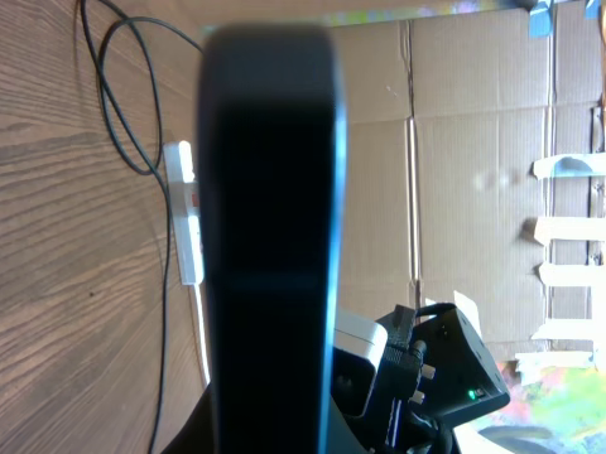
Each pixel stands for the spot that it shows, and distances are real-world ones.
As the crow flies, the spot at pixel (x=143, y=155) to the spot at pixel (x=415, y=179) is 68 cm.
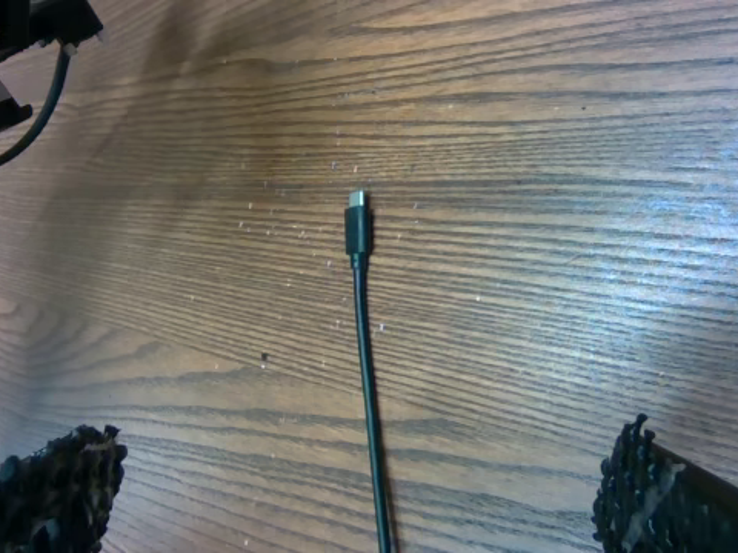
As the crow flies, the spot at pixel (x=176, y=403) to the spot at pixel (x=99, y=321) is 9 cm.
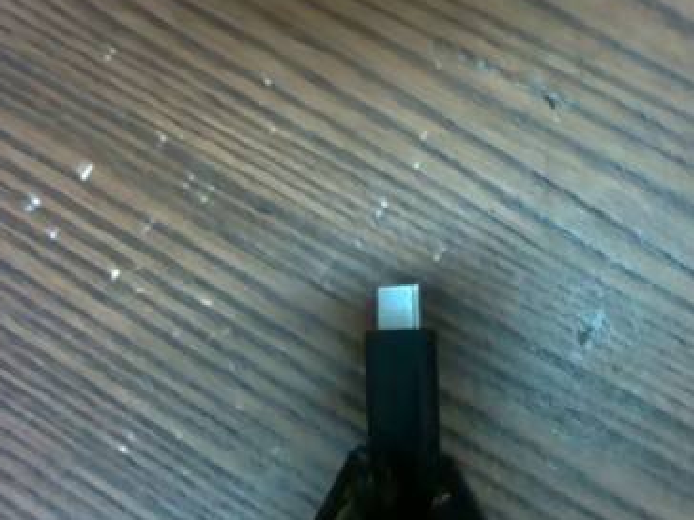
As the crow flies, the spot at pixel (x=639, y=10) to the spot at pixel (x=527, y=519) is 9 cm.
